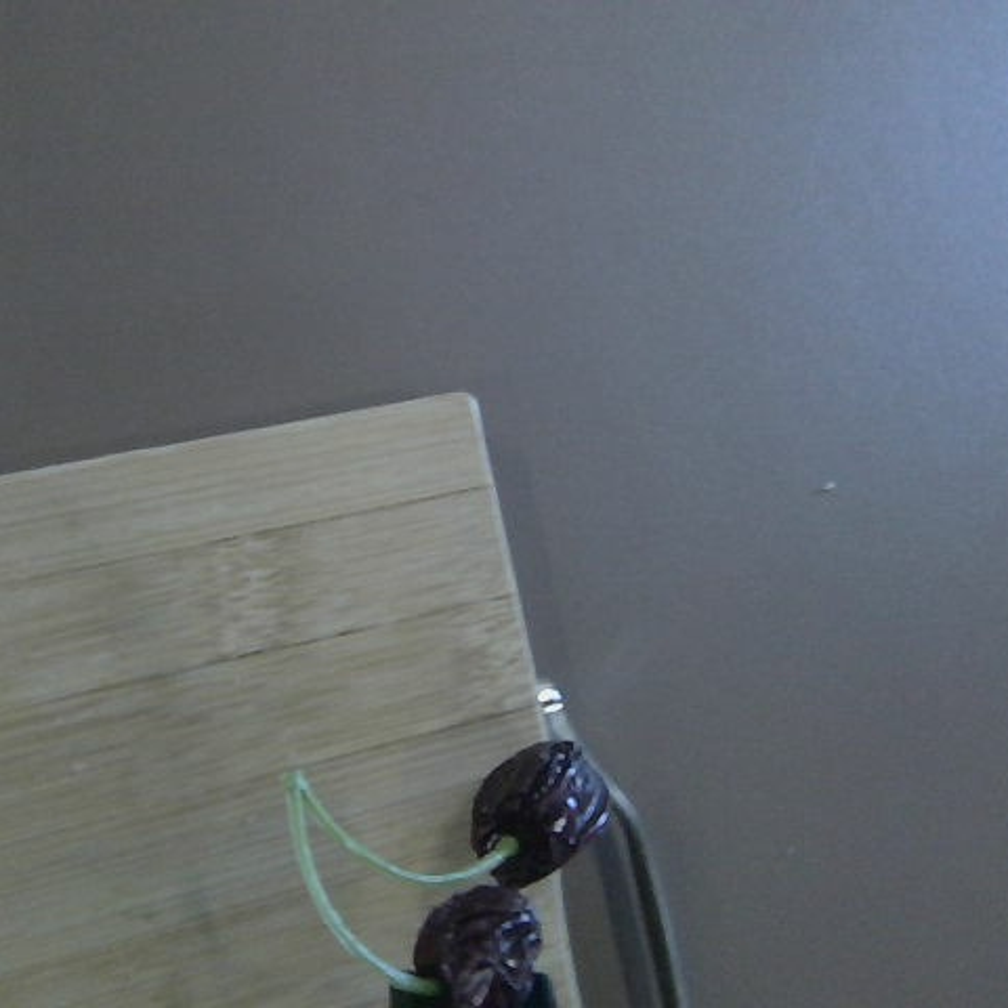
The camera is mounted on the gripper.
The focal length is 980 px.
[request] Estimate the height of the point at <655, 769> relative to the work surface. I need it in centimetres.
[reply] Its height is 0.0 cm.
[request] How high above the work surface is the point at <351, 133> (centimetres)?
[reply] Its height is 0.0 cm.
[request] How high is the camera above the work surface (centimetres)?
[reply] It's 20.5 cm up.
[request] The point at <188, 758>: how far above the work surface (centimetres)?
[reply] Its height is 1.8 cm.
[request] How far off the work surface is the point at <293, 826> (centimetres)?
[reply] Its height is 1.8 cm.
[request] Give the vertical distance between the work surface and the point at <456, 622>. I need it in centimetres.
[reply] It's 1.8 cm up.
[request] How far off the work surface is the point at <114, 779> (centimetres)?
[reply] Its height is 1.8 cm.
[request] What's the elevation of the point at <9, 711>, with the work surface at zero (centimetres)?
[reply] Its height is 1.8 cm.
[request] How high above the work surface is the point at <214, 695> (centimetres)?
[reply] It's 1.8 cm up.
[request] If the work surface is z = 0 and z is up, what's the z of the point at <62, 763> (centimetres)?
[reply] It's 1.8 cm up.
